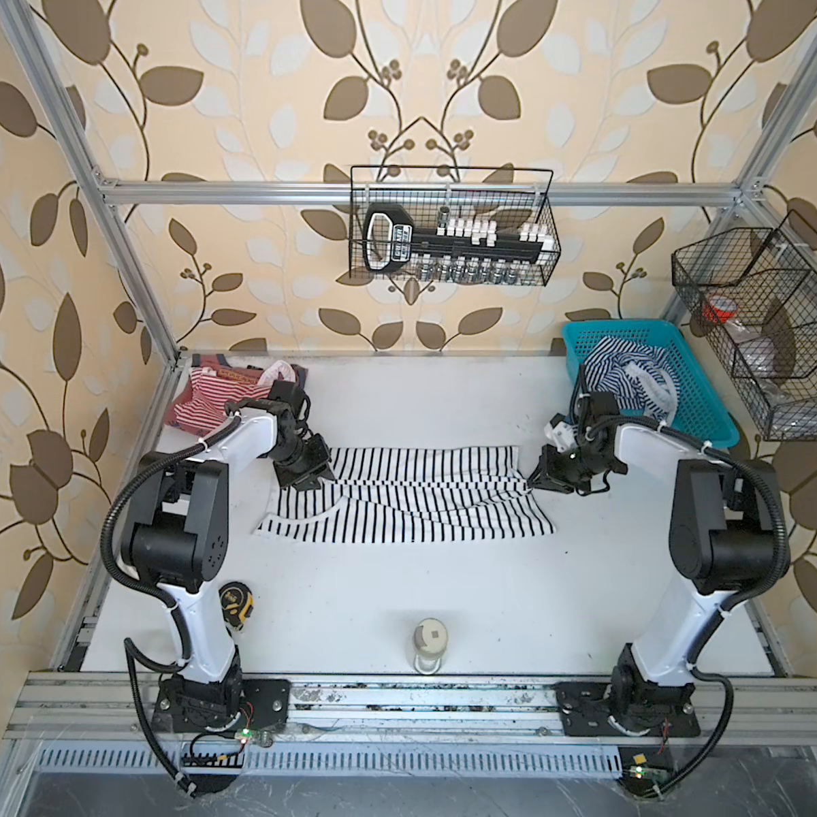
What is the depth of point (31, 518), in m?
0.79
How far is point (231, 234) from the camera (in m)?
1.01
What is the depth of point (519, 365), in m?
1.23
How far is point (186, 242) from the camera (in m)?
1.02
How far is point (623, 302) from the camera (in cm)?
114.0
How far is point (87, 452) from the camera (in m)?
0.93
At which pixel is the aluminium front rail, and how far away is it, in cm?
(86, 732), 73.9 cm
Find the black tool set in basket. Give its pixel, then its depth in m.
(456, 248), 0.850 m
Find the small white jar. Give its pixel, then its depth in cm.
(430, 634), 72.2 cm
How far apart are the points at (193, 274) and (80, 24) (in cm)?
44.8
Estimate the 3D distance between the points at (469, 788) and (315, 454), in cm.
53.3
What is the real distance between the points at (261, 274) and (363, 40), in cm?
48.4
